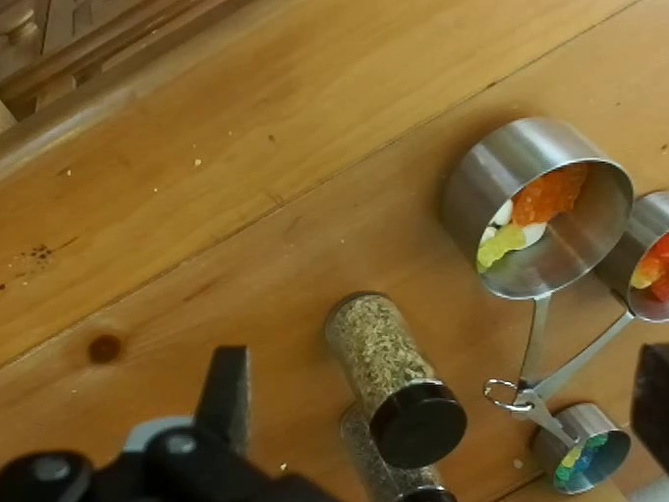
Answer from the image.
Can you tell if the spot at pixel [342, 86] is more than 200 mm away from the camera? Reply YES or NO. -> YES
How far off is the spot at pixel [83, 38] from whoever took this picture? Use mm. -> 629 mm from the camera.
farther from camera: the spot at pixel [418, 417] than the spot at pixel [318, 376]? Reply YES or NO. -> NO
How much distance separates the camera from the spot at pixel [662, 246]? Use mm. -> 416 mm.
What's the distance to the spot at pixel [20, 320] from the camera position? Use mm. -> About 341 mm.
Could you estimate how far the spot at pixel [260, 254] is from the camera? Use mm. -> Maybe 362 mm.
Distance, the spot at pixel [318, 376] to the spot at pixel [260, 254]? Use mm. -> I'd say 94 mm.
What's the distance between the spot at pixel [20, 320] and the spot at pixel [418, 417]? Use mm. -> Roughly 195 mm.
